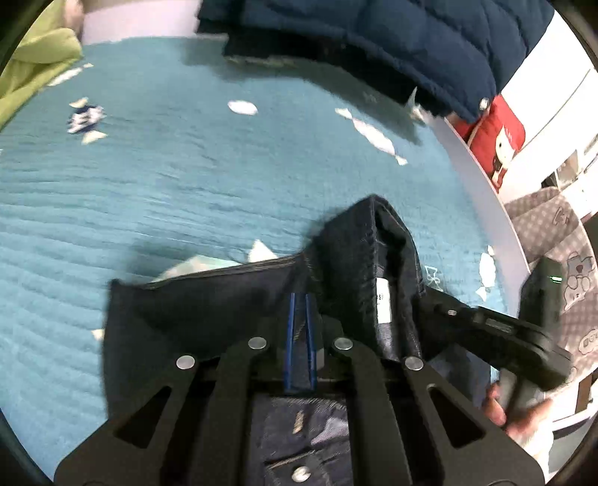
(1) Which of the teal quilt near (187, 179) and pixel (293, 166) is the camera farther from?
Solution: pixel (293, 166)
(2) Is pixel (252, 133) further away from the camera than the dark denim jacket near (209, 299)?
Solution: Yes.
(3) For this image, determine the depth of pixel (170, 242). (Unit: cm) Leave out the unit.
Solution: 17.7
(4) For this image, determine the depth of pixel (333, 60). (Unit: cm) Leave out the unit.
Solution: 37.7
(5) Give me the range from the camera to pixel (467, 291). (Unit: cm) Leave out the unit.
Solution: 29.7
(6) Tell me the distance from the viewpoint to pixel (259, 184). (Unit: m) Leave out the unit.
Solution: 0.242
